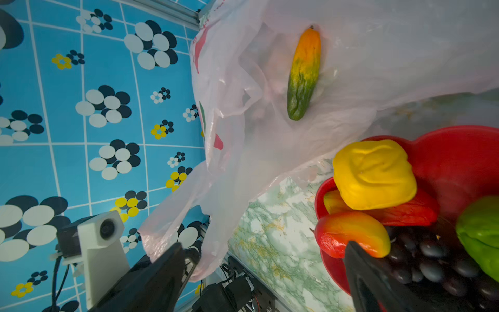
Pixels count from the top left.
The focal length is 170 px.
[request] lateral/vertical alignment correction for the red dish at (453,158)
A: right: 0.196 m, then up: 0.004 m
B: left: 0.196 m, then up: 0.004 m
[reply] A
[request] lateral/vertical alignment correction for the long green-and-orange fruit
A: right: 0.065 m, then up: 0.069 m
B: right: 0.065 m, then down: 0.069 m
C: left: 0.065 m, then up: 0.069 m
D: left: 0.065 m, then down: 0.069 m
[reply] A
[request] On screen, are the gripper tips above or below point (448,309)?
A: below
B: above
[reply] B
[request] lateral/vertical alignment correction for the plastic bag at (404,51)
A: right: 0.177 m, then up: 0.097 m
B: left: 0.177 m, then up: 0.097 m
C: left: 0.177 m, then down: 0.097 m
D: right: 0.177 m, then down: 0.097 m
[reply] A
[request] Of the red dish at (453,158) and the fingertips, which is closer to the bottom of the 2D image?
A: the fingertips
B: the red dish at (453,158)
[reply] A
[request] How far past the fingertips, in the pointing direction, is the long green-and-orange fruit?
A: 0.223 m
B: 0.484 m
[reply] A
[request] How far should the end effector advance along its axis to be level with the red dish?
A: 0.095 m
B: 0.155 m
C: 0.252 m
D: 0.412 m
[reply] A
